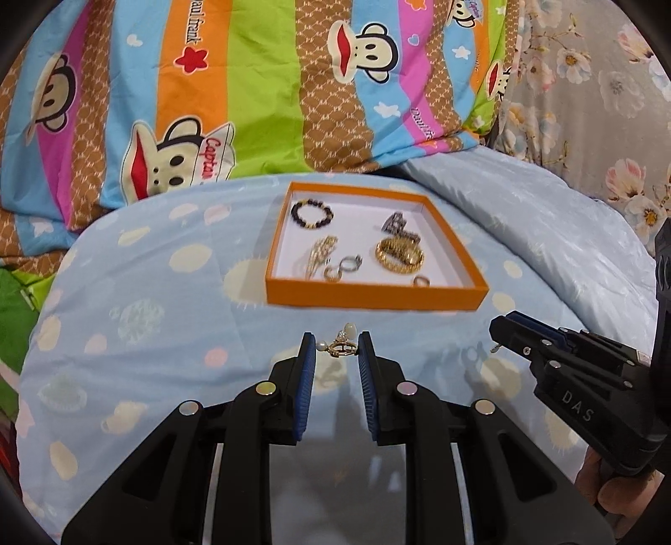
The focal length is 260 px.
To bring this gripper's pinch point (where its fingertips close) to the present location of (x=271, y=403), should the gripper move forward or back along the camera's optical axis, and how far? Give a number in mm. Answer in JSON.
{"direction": "back", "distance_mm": 59}

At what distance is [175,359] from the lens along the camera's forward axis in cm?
16.2

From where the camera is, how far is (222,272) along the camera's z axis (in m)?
0.238

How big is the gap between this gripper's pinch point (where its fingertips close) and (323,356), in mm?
61

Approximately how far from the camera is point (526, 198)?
1.538 ft

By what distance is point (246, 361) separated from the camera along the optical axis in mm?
174

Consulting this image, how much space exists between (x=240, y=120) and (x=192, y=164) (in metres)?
0.116

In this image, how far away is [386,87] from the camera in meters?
0.502

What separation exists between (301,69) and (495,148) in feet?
3.183

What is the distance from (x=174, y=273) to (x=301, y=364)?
0.205 m

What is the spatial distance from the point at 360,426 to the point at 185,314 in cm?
16.8

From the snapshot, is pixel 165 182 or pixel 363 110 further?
pixel 363 110

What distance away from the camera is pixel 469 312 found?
0.232 metres

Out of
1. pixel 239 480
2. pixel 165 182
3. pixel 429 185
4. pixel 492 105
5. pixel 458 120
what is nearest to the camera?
pixel 239 480

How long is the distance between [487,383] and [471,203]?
32.3 cm

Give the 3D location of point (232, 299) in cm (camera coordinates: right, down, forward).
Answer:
(-9.1, 2.4, 21.5)

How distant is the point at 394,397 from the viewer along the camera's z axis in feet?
0.244

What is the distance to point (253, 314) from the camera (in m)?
0.207

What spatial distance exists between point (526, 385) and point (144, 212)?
20.54 inches

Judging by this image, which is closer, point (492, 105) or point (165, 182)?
point (165, 182)

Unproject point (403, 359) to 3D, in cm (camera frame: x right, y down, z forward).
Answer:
(5.3, 6.8, 18.9)

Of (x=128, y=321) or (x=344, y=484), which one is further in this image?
(x=128, y=321)

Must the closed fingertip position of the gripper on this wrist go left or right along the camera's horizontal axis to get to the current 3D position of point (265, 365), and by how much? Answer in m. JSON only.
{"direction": "left", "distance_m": 0.050}

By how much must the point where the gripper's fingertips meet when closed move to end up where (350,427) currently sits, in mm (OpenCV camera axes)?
(11, 67, 16)

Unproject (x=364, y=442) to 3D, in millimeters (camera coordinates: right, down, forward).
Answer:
(19, 110, 139)

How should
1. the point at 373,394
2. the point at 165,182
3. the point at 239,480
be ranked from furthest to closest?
the point at 165,182 > the point at 373,394 > the point at 239,480

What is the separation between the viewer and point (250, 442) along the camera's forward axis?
0.170 ft
